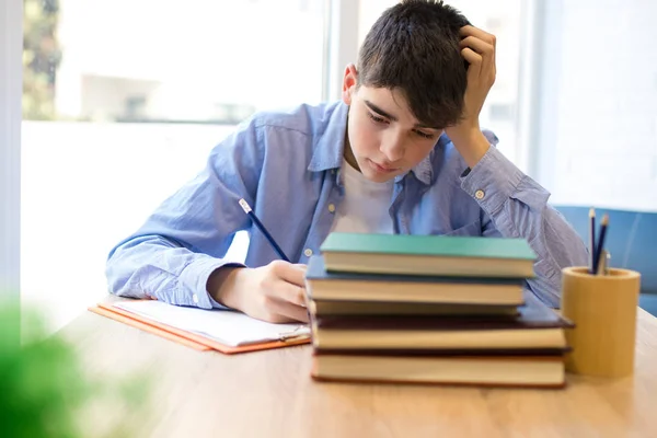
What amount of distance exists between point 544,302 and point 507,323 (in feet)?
1.61

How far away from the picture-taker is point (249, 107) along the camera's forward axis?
8.20ft

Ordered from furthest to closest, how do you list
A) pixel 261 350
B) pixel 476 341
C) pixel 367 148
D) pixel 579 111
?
pixel 579 111 → pixel 367 148 → pixel 261 350 → pixel 476 341

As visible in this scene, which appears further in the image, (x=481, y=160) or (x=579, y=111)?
(x=579, y=111)

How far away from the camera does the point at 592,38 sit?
8.08 ft

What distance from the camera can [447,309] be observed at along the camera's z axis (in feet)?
2.57

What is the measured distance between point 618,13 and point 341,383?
6.44 ft

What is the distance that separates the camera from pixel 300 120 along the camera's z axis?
1551 millimetres

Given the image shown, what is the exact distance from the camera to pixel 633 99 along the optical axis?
2338mm

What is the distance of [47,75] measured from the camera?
224 cm

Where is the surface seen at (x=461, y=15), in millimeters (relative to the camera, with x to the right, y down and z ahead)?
(229, -350, 1358)

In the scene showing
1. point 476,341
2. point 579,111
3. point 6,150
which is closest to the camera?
point 476,341

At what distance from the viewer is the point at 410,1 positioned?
1.37m

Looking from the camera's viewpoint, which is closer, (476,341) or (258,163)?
(476,341)

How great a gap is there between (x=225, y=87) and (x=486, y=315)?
71.3 inches

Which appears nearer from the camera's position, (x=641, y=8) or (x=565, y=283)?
(x=565, y=283)

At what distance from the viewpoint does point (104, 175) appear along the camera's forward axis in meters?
2.36

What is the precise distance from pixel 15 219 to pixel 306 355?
1488 mm

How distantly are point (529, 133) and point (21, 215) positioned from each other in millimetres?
1632

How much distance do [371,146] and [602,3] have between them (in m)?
1.46

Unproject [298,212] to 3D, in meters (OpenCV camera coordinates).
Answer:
(-0.06, -0.01, 1.49)

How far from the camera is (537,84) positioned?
2666mm

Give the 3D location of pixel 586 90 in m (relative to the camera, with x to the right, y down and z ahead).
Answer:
(0.81, -0.41, 2.49)
